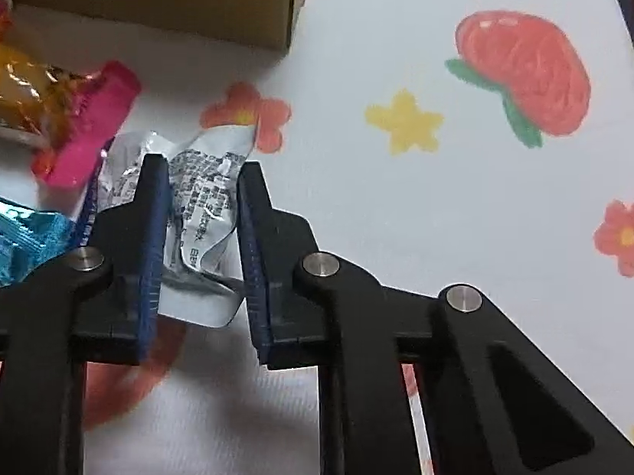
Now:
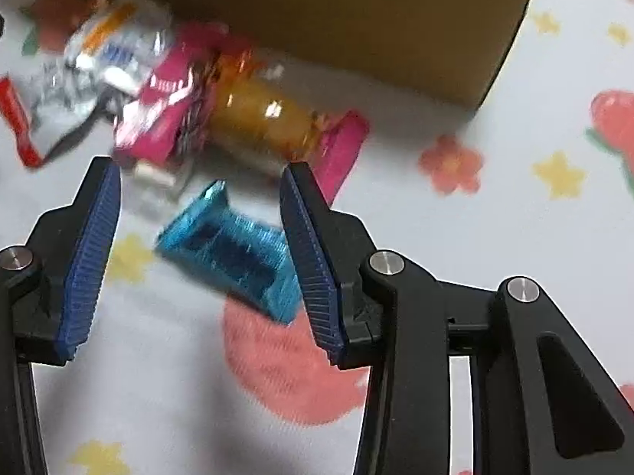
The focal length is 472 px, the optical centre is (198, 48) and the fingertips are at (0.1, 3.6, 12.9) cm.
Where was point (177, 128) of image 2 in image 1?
out of view
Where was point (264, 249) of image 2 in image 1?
[3, 224]
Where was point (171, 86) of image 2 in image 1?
out of view
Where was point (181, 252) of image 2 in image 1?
out of view
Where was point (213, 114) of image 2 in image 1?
out of view
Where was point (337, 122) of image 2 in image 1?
[92, 79]
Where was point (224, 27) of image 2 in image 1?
out of view
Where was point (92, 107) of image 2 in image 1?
out of view
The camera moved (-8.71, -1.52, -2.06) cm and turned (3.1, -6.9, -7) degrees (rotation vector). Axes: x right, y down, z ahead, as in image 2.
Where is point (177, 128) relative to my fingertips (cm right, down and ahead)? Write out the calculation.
Match in image 1: out of view, so can't triangulate
Depth by eye ≈ 21.7 cm
Right of the camera = (x - centre x) × depth / focal length = (177 - 198) × 21.7 / 472 = -1.0 cm
Down from the camera = (y - centre y) × depth / focal length = (128 - 48) × 21.7 / 472 = 3.7 cm
Offset = (right, down, depth) - fingertips = (-1.0, 3.7, 21.7) - (0.1, 3.6, 12.9) = (-1.1, 0.1, 8.8) cm
Would the fingertips close on that exact spot? no
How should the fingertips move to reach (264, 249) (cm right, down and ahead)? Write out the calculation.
Match in image 1: (3, 224)
Lens distortion: too large to triangulate
Depth by eye ≈ 17.2 cm
Right of the camera ≈ 2.6 cm
Down from the camera ≈ 7.9 cm
Offset = (right, down, depth) - fingertips = (2.6, 7.9, 17.2) - (0.1, 3.6, 12.9) = (2.5, 4.3, 4.3) cm
Would the fingertips close on that exact spot? no
